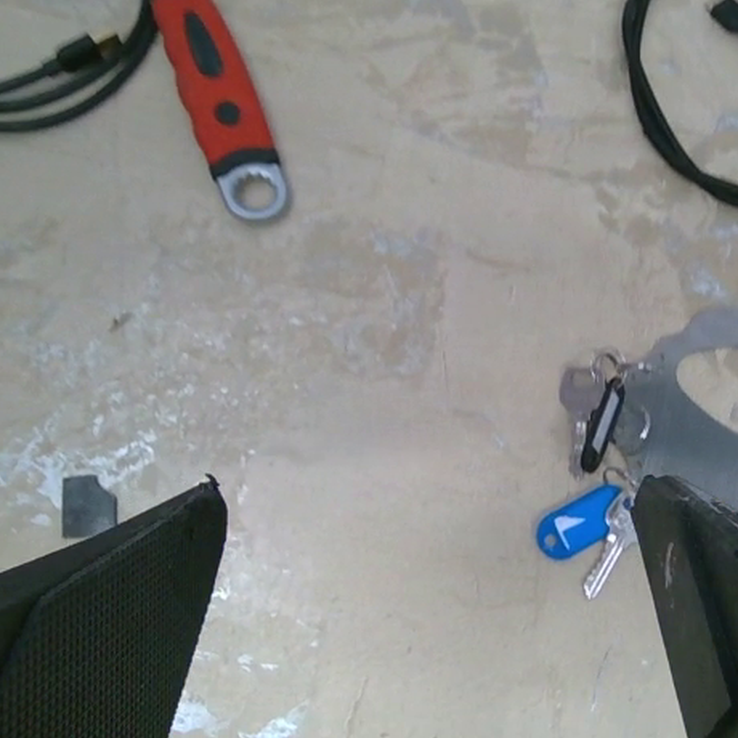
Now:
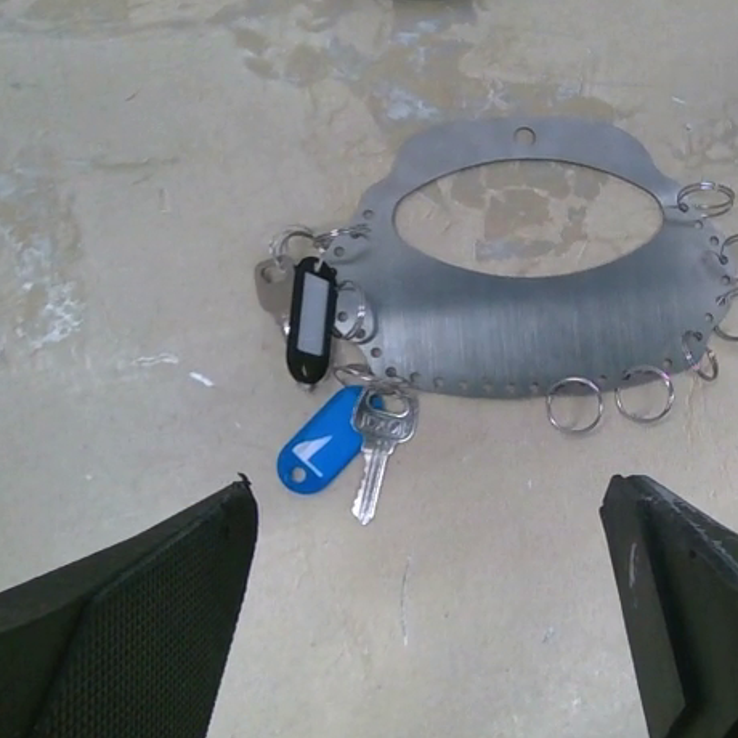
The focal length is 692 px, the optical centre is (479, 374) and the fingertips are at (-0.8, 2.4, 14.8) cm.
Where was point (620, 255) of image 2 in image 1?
out of view
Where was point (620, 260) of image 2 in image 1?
out of view
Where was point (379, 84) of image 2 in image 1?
[691, 261]
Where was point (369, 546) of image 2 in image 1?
[586, 618]
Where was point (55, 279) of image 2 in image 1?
[415, 328]
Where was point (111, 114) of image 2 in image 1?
[492, 221]
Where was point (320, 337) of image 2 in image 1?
[603, 439]
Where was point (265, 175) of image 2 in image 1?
[589, 302]
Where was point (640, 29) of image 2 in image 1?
out of view
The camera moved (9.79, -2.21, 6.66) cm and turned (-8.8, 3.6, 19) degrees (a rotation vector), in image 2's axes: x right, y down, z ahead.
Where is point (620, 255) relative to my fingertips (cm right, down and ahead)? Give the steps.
Same point in image 1: out of view, so can't triangulate
Depth by eye: about 29.4 cm
Right of the camera = (x - centre x) * depth / focal length = (620 - 479) * 29.4 / 692 = 6.0 cm
Down from the camera = (y - centre y) * depth / focal length = (255 - 374) * 29.4 / 692 = -5.1 cm
From the fingertips = (right, down, depth) - fingertips = (6.0, -5.1, 29.4) - (-0.8, 2.4, 14.8) = (6.8, -7.5, 14.6) cm
Between the fingers? no
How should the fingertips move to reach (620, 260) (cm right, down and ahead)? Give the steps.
Same point in image 1: out of view, so can't triangulate
Depth by eye: about 29.3 cm
Right of the camera = (x - centre x) * depth / focal length = (620 - 479) * 29.3 / 692 = 6.0 cm
Down from the camera = (y - centre y) * depth / focal length = (260 - 374) * 29.3 / 692 = -4.8 cm
From the fingertips = (right, down, depth) - fingertips = (6.0, -4.8, 29.3) - (-0.8, 2.4, 14.8) = (6.8, -7.2, 14.5) cm
Between the fingers? no
